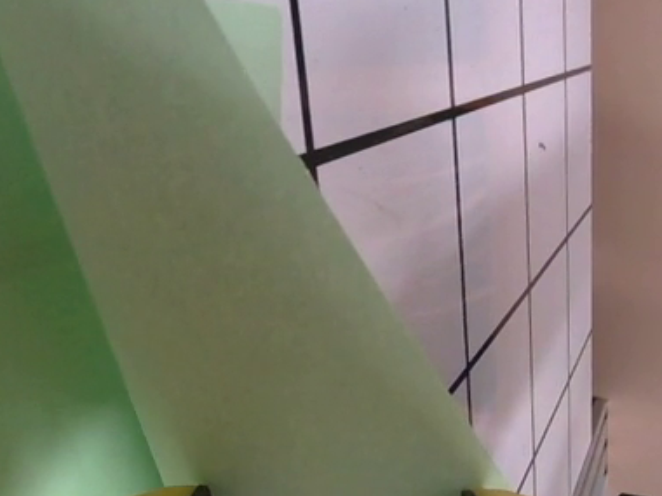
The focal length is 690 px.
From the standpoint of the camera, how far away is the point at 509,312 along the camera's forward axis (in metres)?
0.32

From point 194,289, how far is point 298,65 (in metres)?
0.09

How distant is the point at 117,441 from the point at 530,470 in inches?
12.40

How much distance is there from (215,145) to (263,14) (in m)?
0.08

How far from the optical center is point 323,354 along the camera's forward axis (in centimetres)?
8.6

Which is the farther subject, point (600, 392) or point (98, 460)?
point (600, 392)

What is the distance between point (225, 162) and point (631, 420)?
2.134ft

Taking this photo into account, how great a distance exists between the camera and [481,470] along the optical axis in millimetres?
90

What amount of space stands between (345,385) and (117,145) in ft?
0.13

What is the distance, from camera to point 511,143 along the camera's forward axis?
315 millimetres

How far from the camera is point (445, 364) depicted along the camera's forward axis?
249 mm

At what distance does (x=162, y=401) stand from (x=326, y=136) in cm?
9.4

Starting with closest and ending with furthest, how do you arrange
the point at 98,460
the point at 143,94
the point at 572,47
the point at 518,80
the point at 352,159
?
1. the point at 143,94
2. the point at 98,460
3. the point at 352,159
4. the point at 518,80
5. the point at 572,47

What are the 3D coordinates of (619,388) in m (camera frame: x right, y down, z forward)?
(0.266, 0.130, 0.632)

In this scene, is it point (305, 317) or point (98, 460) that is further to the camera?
point (98, 460)

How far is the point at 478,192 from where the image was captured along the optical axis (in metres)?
0.28

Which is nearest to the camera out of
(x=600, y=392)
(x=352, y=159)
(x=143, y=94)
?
(x=143, y=94)

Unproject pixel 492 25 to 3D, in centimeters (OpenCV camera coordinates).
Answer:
(6.6, -9.1, 28.4)

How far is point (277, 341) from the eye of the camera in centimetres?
8.6

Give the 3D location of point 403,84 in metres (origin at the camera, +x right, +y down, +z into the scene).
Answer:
(0.022, -0.049, 0.209)

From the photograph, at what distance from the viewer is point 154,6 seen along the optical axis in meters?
0.07

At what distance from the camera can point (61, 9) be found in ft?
0.25

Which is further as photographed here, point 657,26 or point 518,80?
point 657,26
